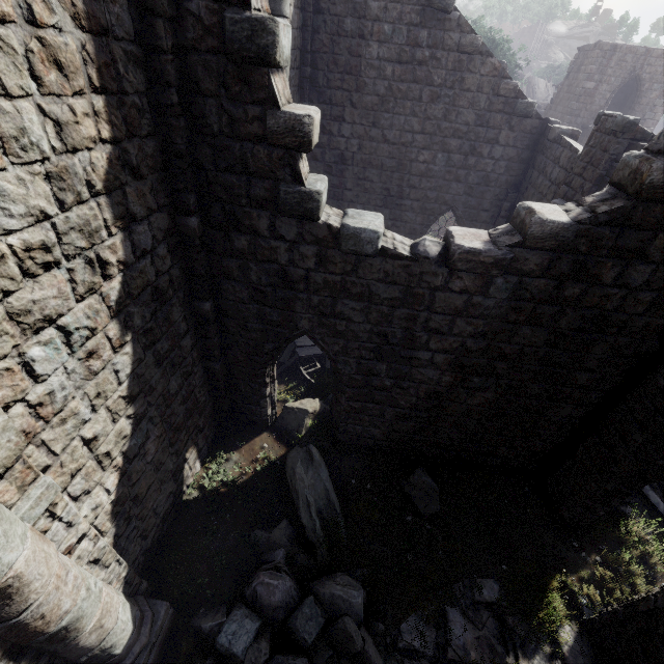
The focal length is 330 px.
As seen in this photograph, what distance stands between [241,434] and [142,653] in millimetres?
4683

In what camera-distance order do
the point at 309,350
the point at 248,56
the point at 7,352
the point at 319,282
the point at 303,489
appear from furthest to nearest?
1. the point at 309,350
2. the point at 303,489
3. the point at 319,282
4. the point at 248,56
5. the point at 7,352

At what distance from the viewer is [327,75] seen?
1163cm

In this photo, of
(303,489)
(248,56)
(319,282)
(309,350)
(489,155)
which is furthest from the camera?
(489,155)

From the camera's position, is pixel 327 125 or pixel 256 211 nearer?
pixel 256 211

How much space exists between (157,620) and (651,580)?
10071mm

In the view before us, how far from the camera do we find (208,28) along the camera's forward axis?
414 cm

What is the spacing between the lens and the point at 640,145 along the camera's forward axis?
7.35 metres

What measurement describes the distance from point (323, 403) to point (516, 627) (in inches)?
250

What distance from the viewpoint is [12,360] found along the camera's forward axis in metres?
3.06

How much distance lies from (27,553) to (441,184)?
14769 millimetres

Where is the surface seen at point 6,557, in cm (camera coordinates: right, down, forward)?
(-262, 182, 267)

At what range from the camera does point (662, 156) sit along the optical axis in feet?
14.9

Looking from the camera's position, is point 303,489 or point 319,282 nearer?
point 319,282

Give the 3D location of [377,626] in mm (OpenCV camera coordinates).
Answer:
(882, 5748, 6488)

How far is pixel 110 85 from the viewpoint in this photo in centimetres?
367

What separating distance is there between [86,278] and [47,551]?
109 inches

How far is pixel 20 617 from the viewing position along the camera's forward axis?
2.98 metres

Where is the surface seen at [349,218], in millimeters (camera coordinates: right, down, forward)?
(285, -1894, 5535)

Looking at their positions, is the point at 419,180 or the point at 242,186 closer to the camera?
the point at 242,186

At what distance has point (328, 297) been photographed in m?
6.24

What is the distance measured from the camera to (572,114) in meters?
24.5

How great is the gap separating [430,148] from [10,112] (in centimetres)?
1279
